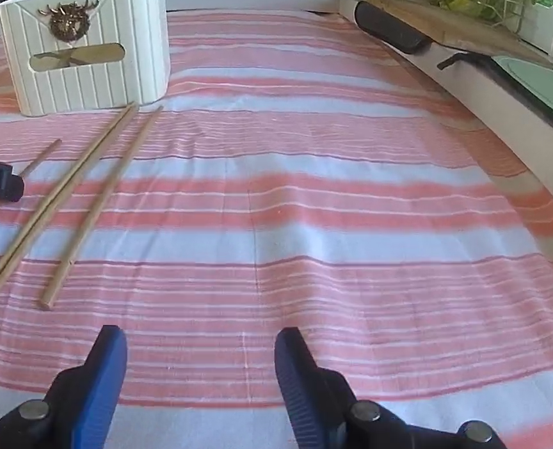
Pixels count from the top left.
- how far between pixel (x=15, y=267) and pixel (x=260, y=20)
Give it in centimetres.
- Around 63.8 centimetres.
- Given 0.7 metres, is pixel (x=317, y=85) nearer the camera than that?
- Yes.
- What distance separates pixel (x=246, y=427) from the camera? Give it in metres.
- The depth is 0.141 metres.
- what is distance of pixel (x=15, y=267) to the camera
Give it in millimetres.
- Approximately 188 millimetres.
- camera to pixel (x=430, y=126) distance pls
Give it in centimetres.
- Pixel (x=430, y=126) sits about 36.9 centimetres away.
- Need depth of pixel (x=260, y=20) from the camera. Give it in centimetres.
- Depth: 66.5 centimetres.
